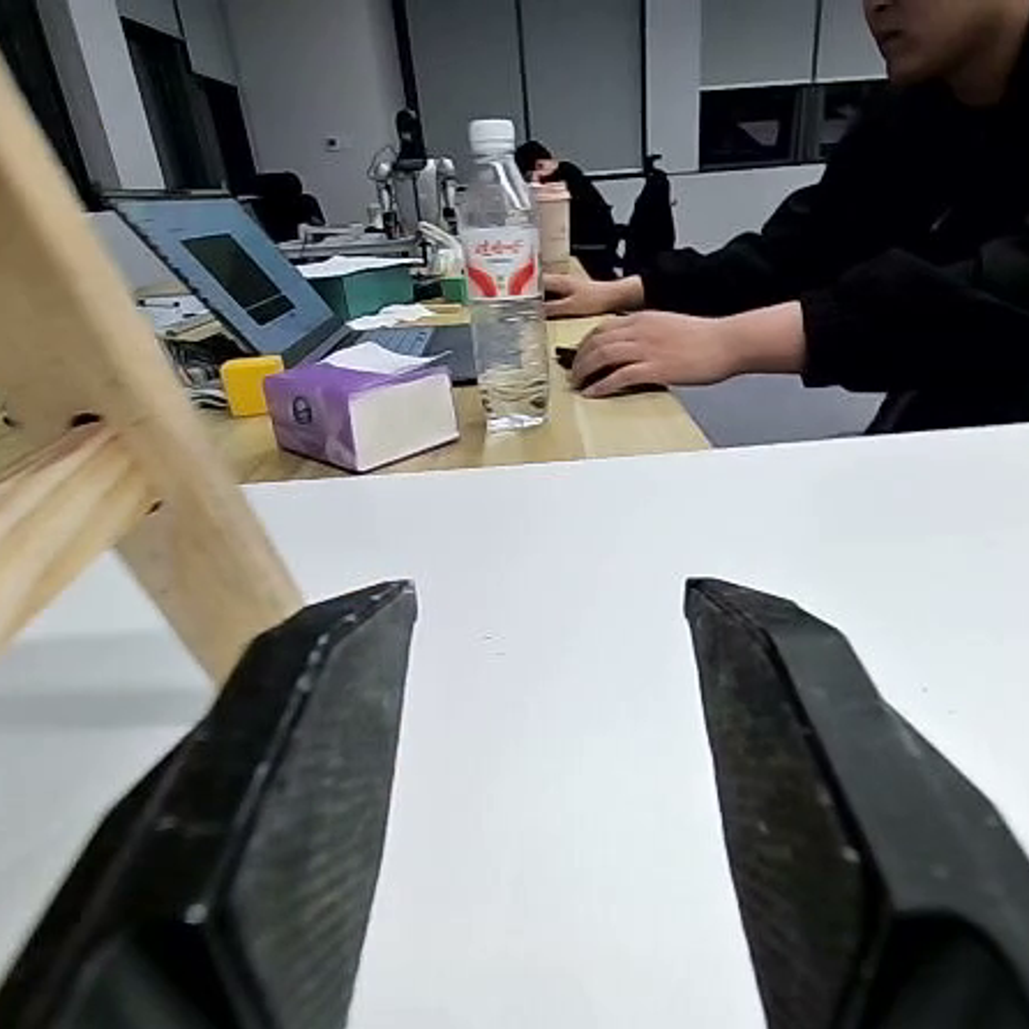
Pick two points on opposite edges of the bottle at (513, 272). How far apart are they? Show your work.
True size ≈ 5.4 cm
Edge pixels: (470, 278), (538, 269)
Size in pixels = sqrt((538 - 470)^2 + (278 - 269)^2) = 69 px
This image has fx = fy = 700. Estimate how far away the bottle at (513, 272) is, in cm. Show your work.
Distance from the camera = focal length * true size / size in pixels = 700 * 5.4 / 69 = 54.8 cm
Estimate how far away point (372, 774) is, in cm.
7.9
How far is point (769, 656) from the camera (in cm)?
7.0
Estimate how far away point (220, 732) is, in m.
0.062
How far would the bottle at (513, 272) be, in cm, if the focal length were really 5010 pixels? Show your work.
Distance from the camera = focal length * true size / size in pixels = 5010 * 5.4 / 69 = 392.1 cm
